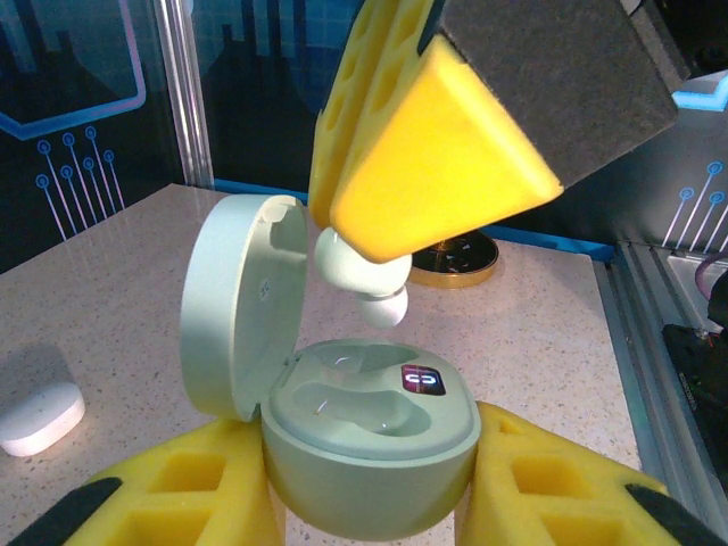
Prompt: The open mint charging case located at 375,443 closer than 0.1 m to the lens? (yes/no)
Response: Yes

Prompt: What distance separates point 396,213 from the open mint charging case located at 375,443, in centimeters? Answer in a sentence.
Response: The distance separating point 396,213 and the open mint charging case located at 375,443 is roughly 3.9 cm.

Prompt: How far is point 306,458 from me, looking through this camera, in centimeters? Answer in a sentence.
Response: From where the picture was taken, point 306,458 is about 6.4 cm away.

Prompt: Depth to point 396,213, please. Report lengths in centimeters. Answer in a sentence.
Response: In camera coordinates, point 396,213 has a depth of 8.1 cm.

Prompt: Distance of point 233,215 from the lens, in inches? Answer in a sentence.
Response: The range from the camera to point 233,215 is 2.7 in.

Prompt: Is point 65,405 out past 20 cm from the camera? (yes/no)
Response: Yes

